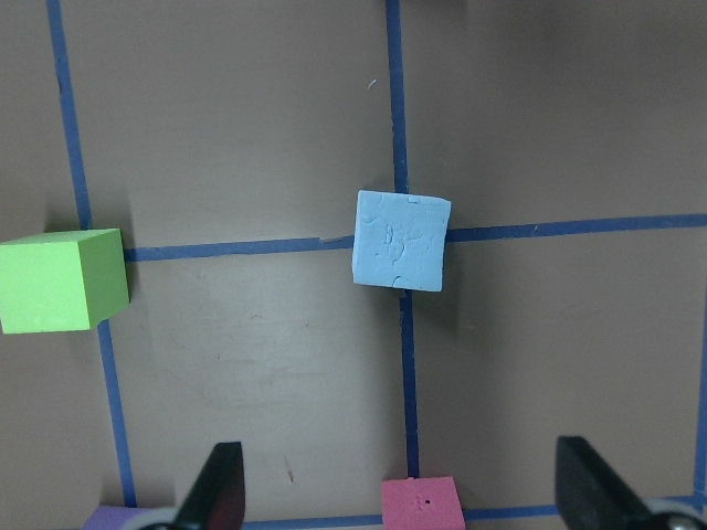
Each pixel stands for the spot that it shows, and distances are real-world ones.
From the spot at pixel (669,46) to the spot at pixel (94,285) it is 43.8 cm.
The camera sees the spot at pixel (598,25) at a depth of 36.2 cm.
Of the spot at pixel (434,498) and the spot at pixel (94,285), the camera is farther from the spot at pixel (434,498).
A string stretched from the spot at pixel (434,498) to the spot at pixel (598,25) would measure 37.3 cm.
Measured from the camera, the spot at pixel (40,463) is 42.8 cm away.
